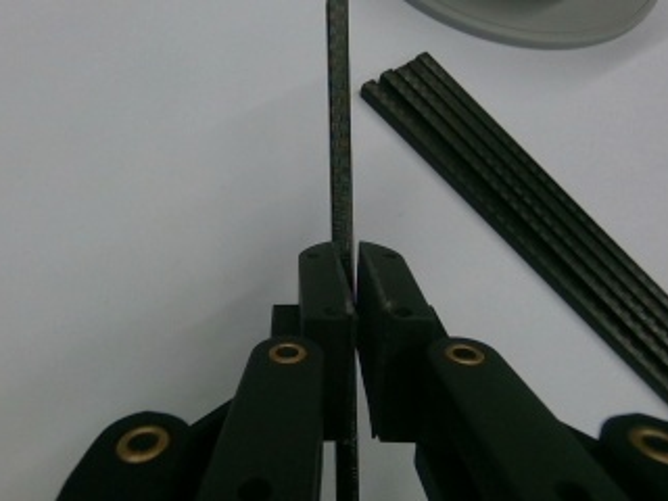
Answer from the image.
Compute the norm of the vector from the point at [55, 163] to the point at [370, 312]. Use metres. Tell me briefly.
0.132 meters or so.

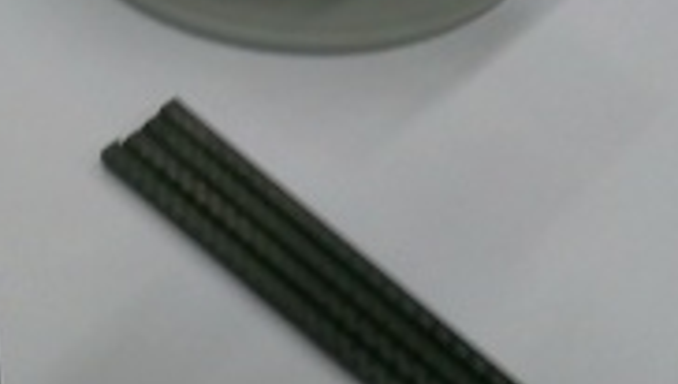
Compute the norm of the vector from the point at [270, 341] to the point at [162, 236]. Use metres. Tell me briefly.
0.037 meters or so.

